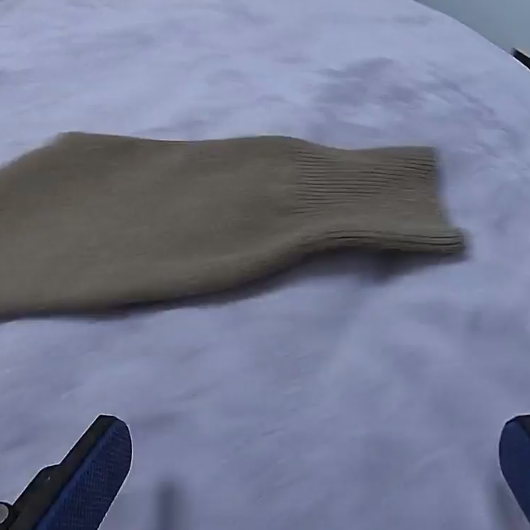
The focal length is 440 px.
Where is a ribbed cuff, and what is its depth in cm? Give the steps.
Location: (357, 195)
Endpoints: (295, 193), (439, 200)
Size in the image = √((439 - 295)² + (200 - 193)²) = 144 px
Physical size ≈ 7.2 cm
Depth = focal length · physical size / size in the image = 440 · 7.2 / 144 = 22.0 cm
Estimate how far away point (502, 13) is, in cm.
107.6
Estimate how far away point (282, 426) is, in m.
0.15
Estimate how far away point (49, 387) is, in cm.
15.0
